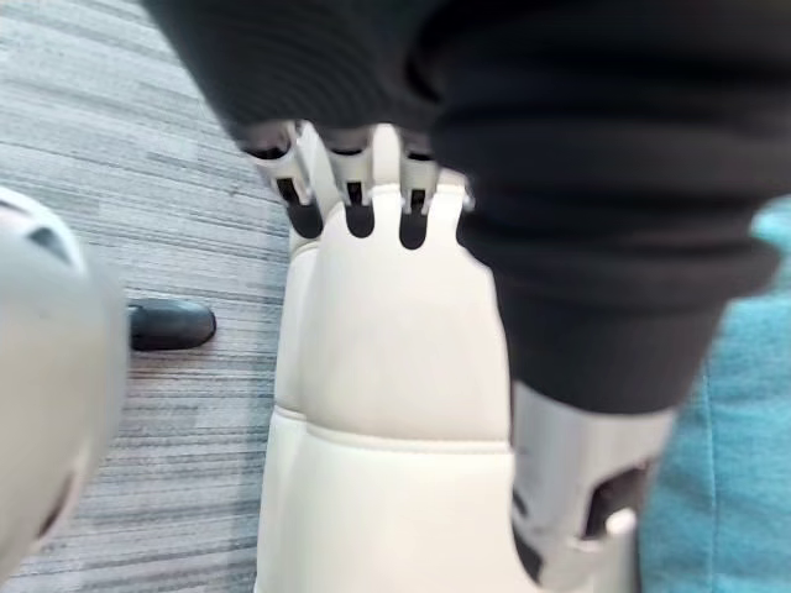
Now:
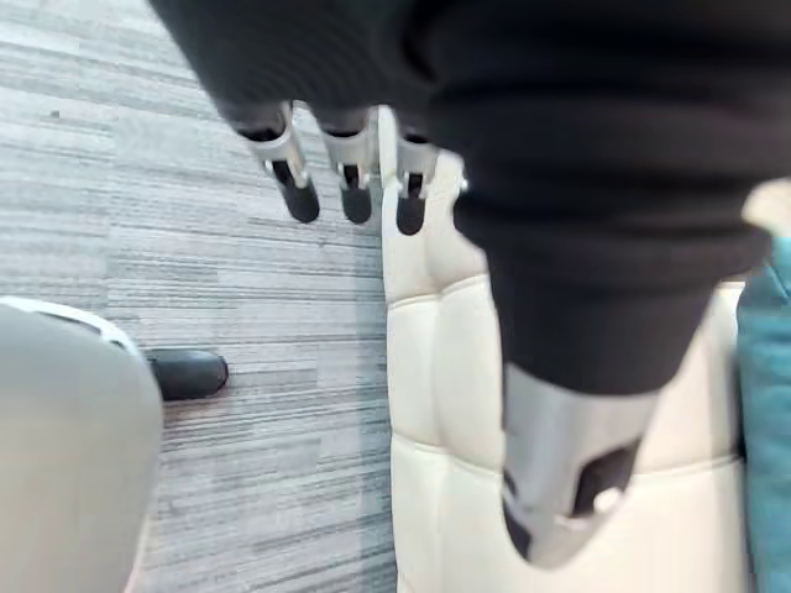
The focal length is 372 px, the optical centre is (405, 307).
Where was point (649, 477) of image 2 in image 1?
[497, 448]
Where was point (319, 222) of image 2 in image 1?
[234, 170]
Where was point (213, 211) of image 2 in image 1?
[106, 140]
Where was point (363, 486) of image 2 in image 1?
[244, 466]
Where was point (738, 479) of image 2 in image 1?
hidden
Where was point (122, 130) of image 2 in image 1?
[21, 46]
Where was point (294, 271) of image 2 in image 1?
[195, 217]
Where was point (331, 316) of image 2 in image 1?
[233, 272]
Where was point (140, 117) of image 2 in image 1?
[43, 35]
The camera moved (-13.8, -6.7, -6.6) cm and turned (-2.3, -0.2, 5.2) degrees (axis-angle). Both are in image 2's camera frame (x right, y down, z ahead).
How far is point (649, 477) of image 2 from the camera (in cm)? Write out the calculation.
Match in image 1: (497, 448)
Lens distortion: small
Without the rotation = (497, 448) rotated by (2.3, 0.2, -5.2) degrees = (509, 423)
Parallax in x = 509 - 649 = -140 px
Pixels from centre = 509 - 405 = 104 px
Depth = (focal length × move right - pixels from centre × move ahead) / parallax = (372 × (-13.8) - 104 × (-6.6)) / (-140) = (-5133.6 - (-686.4)) / (-140) = -4447.2 / (-140) = 31.8 cm
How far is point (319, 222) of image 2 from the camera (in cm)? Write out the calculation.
Match in image 1: (234, 170)
Lens distortion: small
Without the rotation = (234, 170) rotated by (2.3, 0.2, -5.2) degrees = (220, 169)
Parallax in x = 220 - 319 = -99 px
Pixels from centre = 220 - 405 = -185 px
Depth = (focal length × move right - pixels from centre × move ahead) / parallax = (372 × (-13.8) - (-185) × (-6.6)) / (-99) = (-5133.6 - 1221) / (-99) = -6354.6 / (-99) = 64.2 cm
